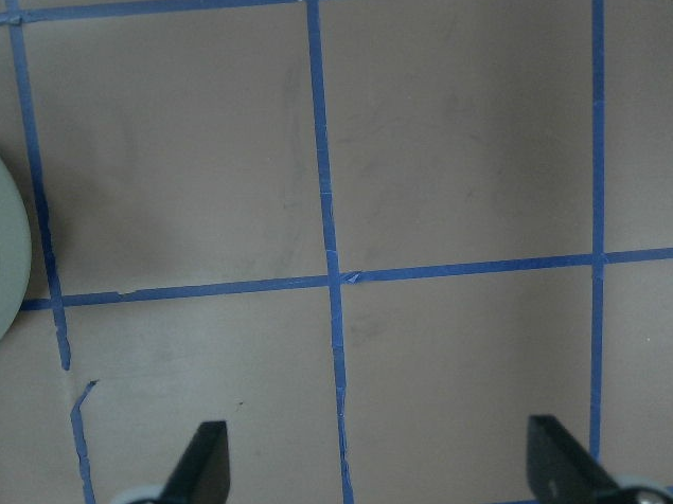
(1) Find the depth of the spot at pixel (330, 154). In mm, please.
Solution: Approximately 415 millimetres.
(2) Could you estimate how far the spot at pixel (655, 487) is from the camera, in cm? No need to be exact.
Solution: Approximately 48 centimetres.
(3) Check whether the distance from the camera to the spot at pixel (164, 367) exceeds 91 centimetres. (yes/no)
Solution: No.
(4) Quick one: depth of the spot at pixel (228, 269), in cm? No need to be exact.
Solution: Approximately 43 centimetres.
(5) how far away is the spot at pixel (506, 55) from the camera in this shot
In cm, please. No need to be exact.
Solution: Approximately 41 centimetres.
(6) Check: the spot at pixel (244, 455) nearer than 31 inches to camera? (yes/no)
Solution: Yes.
